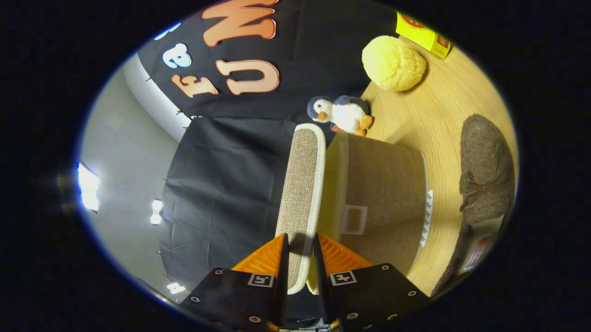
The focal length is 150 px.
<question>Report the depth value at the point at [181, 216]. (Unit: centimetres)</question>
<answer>82.5</answer>
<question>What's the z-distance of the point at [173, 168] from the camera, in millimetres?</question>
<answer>972</answer>
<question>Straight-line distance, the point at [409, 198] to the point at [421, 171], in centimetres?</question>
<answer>6.7</answer>
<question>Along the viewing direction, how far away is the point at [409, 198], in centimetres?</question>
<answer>17.7</answer>
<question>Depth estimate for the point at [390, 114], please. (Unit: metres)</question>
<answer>0.336</answer>
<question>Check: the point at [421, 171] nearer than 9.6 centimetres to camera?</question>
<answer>No.</answer>
